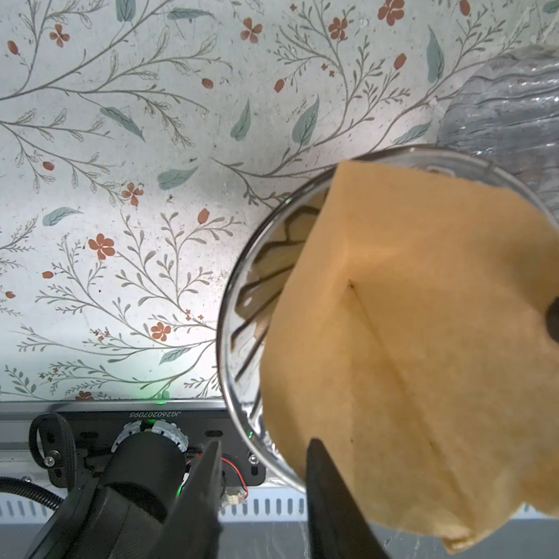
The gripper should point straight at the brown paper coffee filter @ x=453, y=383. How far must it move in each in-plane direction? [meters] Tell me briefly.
0.069m right and 0.007m up, roughly.

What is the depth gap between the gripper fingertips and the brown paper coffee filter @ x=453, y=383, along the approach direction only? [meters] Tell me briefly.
Roughly 0.022m.

